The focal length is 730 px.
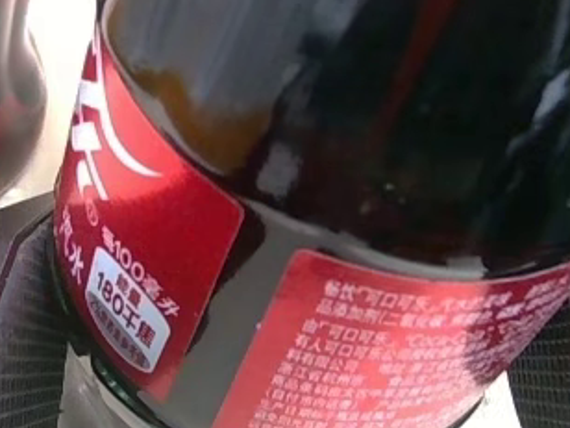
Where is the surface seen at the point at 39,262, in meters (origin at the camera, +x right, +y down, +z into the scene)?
(-0.026, 0.005, 0.077)

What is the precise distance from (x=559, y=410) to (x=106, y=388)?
47 mm

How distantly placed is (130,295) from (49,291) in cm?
1.8

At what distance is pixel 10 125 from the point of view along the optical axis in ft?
0.51

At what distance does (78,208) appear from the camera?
0.07 m

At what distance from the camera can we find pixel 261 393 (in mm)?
65

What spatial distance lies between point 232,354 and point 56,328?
0.091ft

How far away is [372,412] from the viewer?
6.7 cm

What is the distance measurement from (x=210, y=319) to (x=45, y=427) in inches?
1.15

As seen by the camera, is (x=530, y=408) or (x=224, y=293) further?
(x=530, y=408)

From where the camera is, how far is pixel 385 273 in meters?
0.06

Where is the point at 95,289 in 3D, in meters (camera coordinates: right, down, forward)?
(-0.018, 0.007, 0.068)

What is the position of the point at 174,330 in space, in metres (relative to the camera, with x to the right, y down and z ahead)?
(-0.010, 0.010, 0.064)

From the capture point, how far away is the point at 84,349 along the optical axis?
0.07m

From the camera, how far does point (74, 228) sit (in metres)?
0.07

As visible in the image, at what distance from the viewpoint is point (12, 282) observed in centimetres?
7.0

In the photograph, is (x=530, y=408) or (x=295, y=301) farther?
(x=530, y=408)

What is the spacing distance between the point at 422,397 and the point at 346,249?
0.02 m

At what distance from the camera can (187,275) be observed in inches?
2.37

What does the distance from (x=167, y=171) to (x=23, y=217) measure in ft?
0.10
